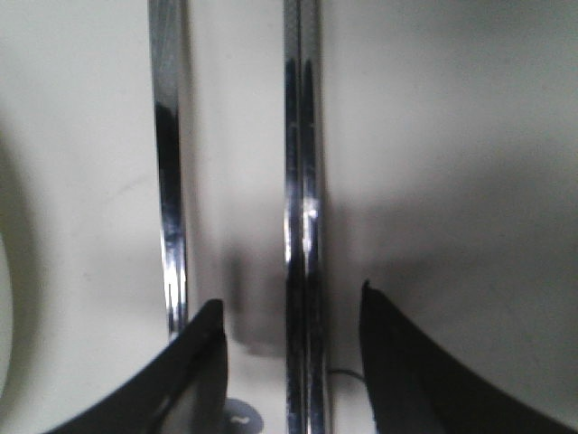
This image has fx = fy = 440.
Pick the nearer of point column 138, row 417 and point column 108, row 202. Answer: Should be point column 138, row 417.
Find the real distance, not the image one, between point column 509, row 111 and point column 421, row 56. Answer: About 2.5 cm apart.
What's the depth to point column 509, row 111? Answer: Approximately 11.0 cm.
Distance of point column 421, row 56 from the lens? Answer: Point column 421, row 56 sits about 11.2 cm away.
